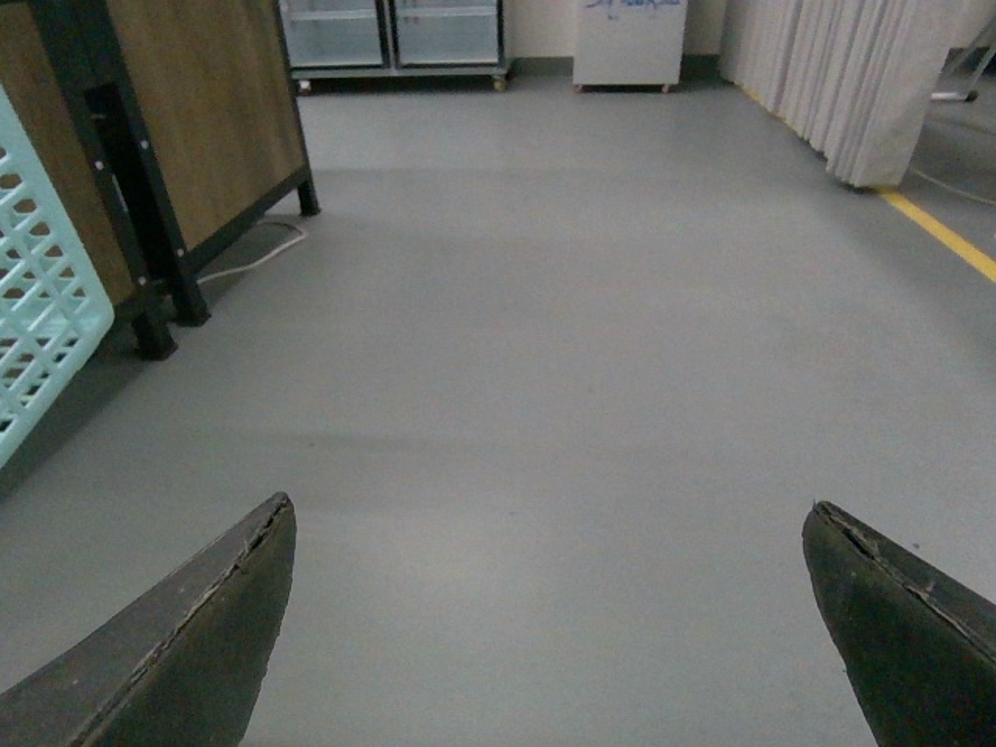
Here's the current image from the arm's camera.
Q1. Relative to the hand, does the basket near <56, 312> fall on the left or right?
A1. The answer is left.

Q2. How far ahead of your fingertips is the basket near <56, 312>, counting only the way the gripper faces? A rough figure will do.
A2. Around 25 centimetres forward.

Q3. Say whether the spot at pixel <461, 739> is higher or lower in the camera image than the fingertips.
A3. The spot at pixel <461, 739> is lower in the camera image.

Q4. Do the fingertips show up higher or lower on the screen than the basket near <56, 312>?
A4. The fingertips are lower in the frame.

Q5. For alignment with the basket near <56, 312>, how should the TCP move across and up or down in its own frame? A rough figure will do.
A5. Go 26 centimetres left and 7 centimetres down.

